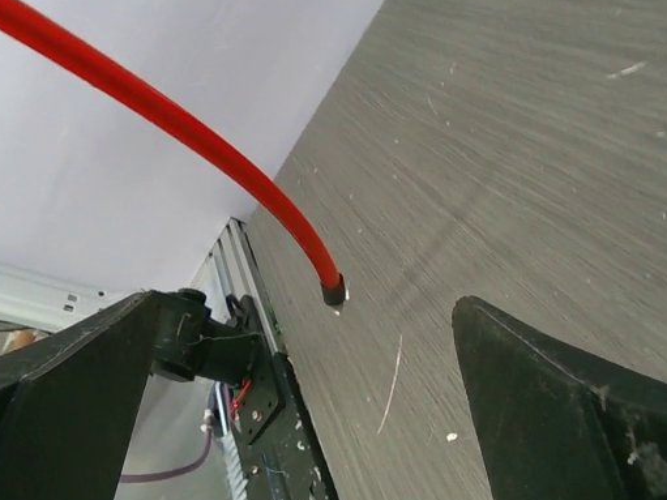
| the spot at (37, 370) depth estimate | 9 centimeters. |
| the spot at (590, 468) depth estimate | 8 centimeters. |
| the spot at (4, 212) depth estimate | 73 centimeters. |
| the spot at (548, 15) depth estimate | 42 centimeters. |
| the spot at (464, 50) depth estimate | 50 centimeters. |
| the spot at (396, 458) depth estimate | 38 centimeters. |
